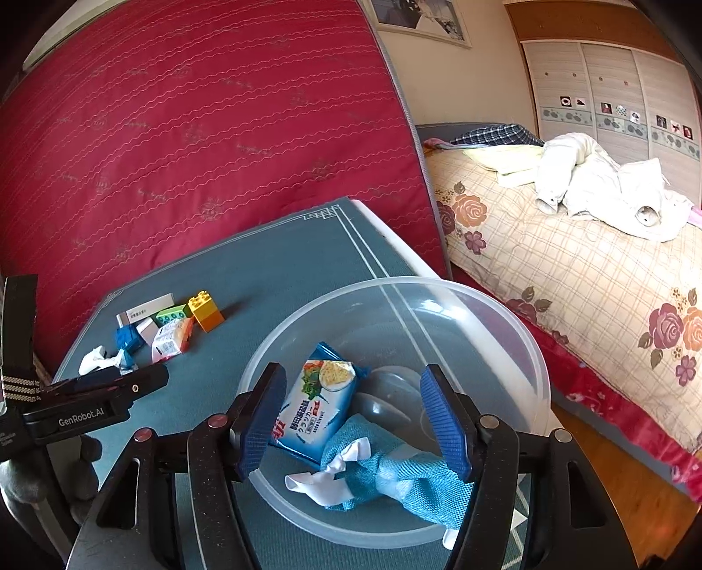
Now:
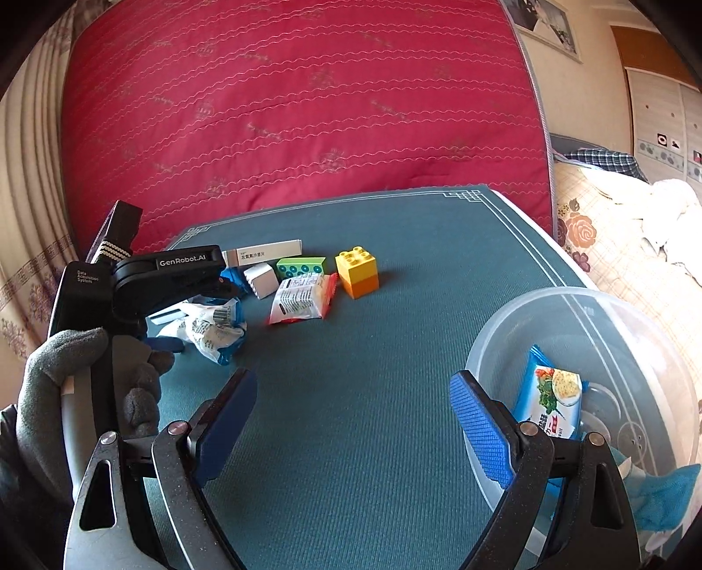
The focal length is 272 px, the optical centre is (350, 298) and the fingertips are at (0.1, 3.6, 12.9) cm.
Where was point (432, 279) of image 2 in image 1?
[267, 301]
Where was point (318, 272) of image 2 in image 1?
[181, 317]
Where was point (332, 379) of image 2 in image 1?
[175, 405]
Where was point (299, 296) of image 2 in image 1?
[166, 339]
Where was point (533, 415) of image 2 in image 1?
[293, 402]
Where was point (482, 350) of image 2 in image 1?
[258, 360]
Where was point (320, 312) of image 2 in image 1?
[180, 348]
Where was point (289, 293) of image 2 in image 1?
[160, 338]
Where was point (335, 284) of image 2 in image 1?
[193, 323]
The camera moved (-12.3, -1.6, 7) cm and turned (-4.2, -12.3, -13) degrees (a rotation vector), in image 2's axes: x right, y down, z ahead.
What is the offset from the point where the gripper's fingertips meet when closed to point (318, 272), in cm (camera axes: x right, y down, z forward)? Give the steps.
In image 1: (181, 317)
Lens distortion: too large to triangulate
Estimated depth ≈ 30.6 cm
Right of the camera = (x - centre x) · depth / focal length = (318 - 350) · 30.6 / 272 = -3.6 cm
Down from the camera = (y - centre y) · depth / focal length = (272 - 298) · 30.6 / 272 = -2.9 cm
From the fingertips = (right, down, depth) - fingertips = (-3.6, -2.9, 30.6) - (0.1, 3.6, 12.9) = (-3.7, -6.5, 17.7) cm
Would the fingertips close on that exact spot? no
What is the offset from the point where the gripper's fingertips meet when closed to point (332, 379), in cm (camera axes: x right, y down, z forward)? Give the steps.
In image 1: (175, 405)
Lens distortion: too large to triangulate
Estimated depth ≈ 20.8 cm
Right of the camera ≈ -1.5 cm
Down from the camera ≈ 6.4 cm
From the fingertips = (right, down, depth) - fingertips = (-1.5, 6.4, 20.8) - (0.1, 3.6, 12.9) = (-1.6, 2.8, 7.9) cm
Would the fingertips close on that exact spot? no
